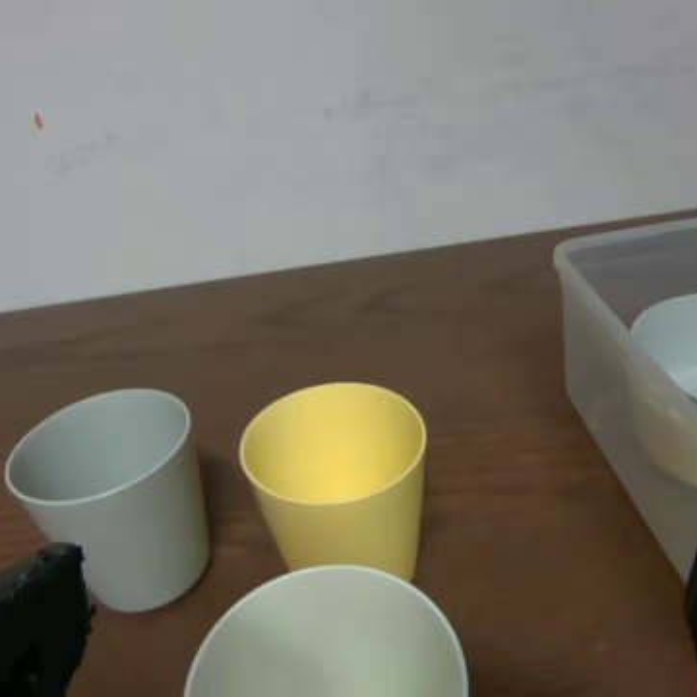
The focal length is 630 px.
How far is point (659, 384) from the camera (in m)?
0.258
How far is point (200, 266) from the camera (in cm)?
58.2
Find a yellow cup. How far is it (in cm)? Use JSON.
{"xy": [333, 444], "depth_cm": 30.0}
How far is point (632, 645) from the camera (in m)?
0.257
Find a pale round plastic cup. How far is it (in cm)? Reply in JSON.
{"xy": [101, 471], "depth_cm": 30.6}
